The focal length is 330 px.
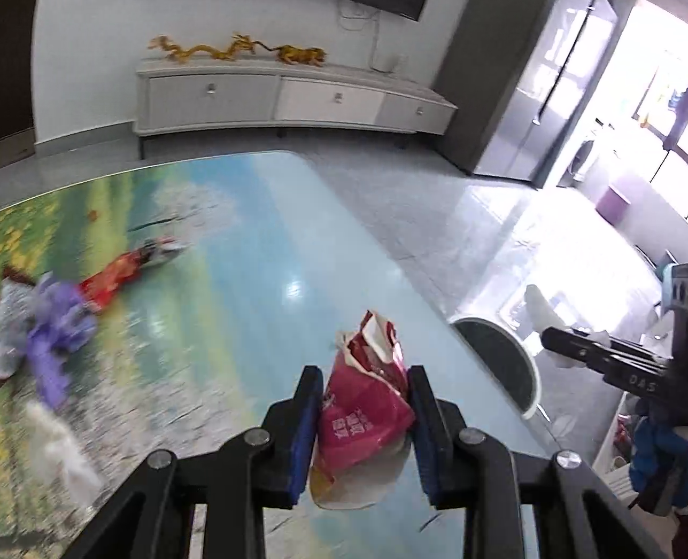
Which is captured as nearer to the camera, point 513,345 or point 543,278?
point 513,345

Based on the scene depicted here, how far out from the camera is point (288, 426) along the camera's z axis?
0.08 metres

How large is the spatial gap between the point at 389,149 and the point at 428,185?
401 mm

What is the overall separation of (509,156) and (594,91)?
107.5 centimetres

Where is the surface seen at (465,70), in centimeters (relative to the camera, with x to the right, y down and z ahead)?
(77.6, -138.9, 174.0)

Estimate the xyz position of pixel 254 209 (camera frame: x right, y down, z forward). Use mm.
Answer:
(-102, -80, 360)

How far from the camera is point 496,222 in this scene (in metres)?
1.64

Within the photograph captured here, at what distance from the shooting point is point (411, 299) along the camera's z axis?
32.6cm

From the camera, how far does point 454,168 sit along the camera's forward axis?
2031 mm

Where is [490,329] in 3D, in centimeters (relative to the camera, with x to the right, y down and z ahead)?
(31.0, 10.5, 64.3)

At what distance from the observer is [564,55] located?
4.594ft

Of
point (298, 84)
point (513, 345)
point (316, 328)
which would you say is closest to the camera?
point (316, 328)

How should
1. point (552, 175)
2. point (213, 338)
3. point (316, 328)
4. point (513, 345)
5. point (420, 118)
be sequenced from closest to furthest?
1. point (213, 338)
2. point (316, 328)
3. point (513, 345)
4. point (420, 118)
5. point (552, 175)

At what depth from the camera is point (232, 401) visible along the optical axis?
208 millimetres

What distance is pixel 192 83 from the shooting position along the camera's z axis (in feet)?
3.55

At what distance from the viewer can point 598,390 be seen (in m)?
0.95

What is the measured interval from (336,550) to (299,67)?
1.69 metres

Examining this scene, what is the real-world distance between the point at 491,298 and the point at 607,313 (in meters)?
0.92

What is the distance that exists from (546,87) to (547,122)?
0.34 meters

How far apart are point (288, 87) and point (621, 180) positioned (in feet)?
12.29

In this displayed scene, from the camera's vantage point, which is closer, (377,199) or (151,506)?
(151,506)

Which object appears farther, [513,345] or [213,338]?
[513,345]

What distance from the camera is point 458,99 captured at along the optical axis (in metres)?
1.86
